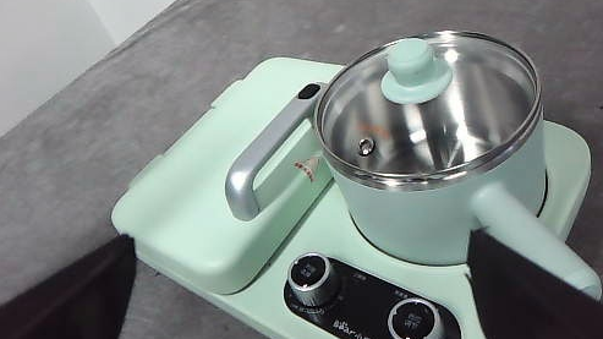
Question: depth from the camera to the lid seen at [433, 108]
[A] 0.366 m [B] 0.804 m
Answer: [A]

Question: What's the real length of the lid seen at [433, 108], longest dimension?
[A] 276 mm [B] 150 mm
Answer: [B]

